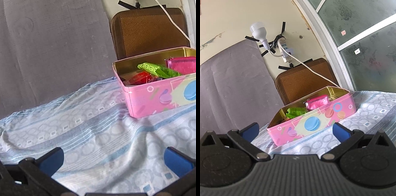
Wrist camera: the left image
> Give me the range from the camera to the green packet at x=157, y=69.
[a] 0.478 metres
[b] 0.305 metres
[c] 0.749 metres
[b]
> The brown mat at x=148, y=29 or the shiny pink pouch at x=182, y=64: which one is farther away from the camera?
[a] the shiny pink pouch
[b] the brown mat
[b]
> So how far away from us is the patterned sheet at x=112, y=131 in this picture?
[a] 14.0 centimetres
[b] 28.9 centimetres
[b]
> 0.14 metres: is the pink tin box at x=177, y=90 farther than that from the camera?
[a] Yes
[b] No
[a]
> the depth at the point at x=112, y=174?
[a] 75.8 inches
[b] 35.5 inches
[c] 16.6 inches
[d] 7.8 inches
[d]
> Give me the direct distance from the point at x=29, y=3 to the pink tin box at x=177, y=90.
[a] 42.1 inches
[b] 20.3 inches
[b]
